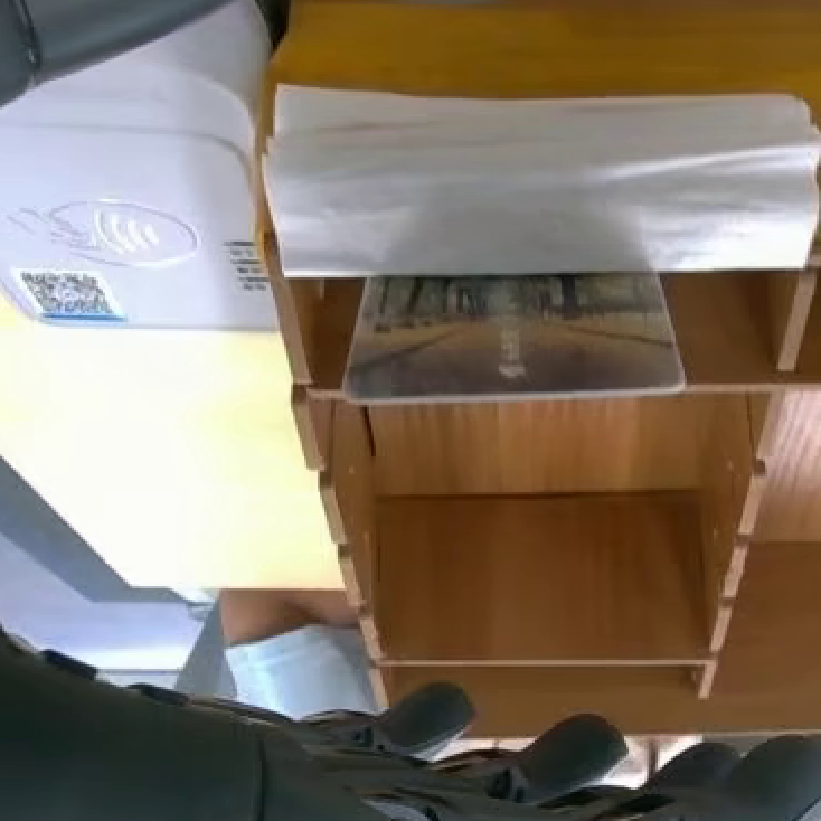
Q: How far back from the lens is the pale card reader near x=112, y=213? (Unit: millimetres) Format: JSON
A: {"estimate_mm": 217}
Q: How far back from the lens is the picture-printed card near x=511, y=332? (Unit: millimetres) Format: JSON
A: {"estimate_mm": 162}
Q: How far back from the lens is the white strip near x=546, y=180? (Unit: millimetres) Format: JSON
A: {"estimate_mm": 162}
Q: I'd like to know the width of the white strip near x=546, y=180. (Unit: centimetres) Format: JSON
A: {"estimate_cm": 3}
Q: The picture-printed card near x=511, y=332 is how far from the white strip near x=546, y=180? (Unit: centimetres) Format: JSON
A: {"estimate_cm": 3}
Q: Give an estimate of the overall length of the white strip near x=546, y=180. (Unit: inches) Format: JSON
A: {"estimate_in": 4}
